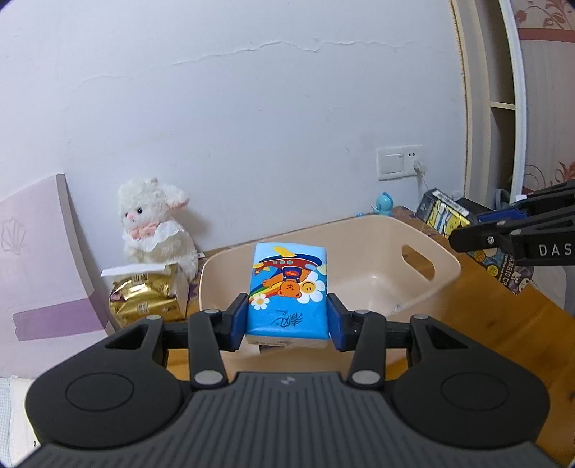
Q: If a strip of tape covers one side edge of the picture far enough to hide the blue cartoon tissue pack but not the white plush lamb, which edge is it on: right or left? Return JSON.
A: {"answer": "right"}
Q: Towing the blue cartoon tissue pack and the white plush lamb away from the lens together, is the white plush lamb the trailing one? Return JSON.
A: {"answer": "no"}
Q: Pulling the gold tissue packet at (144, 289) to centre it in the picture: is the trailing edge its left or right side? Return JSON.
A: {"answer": "left"}
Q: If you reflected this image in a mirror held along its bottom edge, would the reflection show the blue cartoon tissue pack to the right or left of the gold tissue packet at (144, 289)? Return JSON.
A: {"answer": "right"}
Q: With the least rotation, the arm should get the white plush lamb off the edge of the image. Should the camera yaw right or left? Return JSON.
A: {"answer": "right"}
